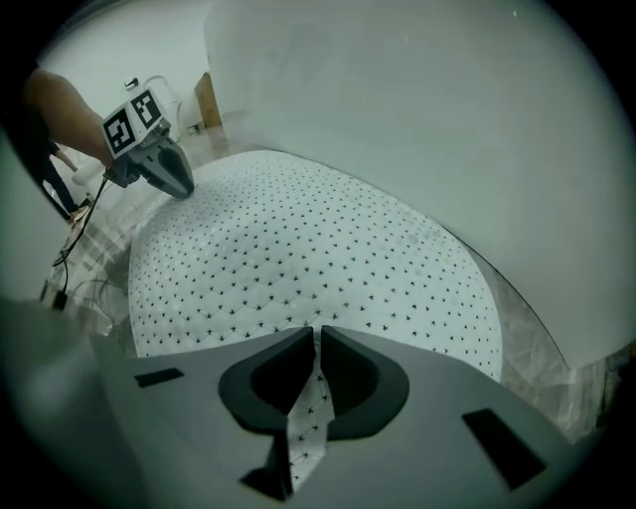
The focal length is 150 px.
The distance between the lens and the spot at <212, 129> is 47in.
